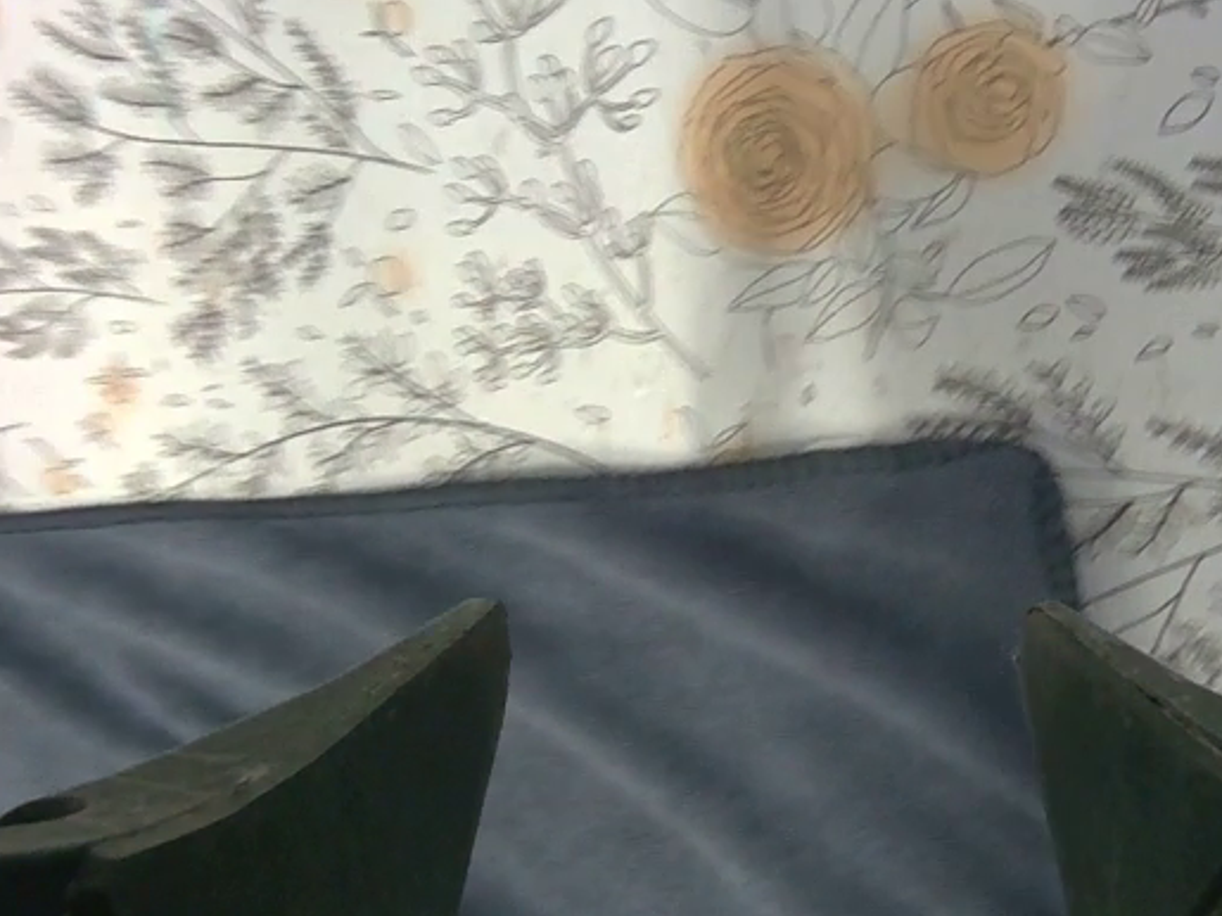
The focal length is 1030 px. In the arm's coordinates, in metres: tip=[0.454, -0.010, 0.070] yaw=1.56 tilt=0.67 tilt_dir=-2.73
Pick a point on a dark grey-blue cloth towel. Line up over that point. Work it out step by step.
Dark grey-blue cloth towel: at (767, 874)
Spot straight below the gripper: (865, 496)
Error right in the image ≈ -0.023 m
Error up in the image ≈ -0.098 m
Image right, in the arm's axes = (cos(yaw), sin(yaw)) = (cos(1.56), sin(1.56)) = (0.011, 1.000)
Image up, in the arm's axes = (-sin(yaw), cos(yaw)) = (-1.000, 0.011)
Move = error right × image right + error up × image up = -0.023 × (0.011, 1.000) + (-0.098) × (-1.000, 0.011) = (0.098, -0.024) m
Goal = tip + move = (0.454, -0.010) + (0.098, -0.024) = (0.552, -0.034) m
Distance to move = √(0.098² + (-0.024)²) = 0.101 m
Lined up to begin with (within 0.02 m)? 0.101 ≥ 0.02, so no
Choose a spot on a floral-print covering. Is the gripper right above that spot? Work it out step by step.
Floral-print covering: at (264, 205)
Spot straight below the gripper: (865, 496)
Error right in the image ≈ -0.148 m
Error up in the image ≈ 0.057 m
Image right, in the arm's axes = (cos(yaw), sin(yaw)) = (cos(1.56), sin(1.56)) = (0.011, 1.000)
Image up, in the arm's axes = (-sin(yaw), cos(yaw)) = (-1.000, 0.011)
Move = error right × image right + error up × image up = -0.148 × (0.011, 1.000) + 0.057 × (-1.000, 0.011) = (-0.059, -0.147) m
Goal = tip + move = (0.454, -0.010) + (-0.059, -0.147) = (0.395, -0.157) m
Distance to move = √((-0.059)² + (-0.147)²) = 0.158 m
Lined up (within 0.02 m)? 0.158 ≥ 0.02, so no
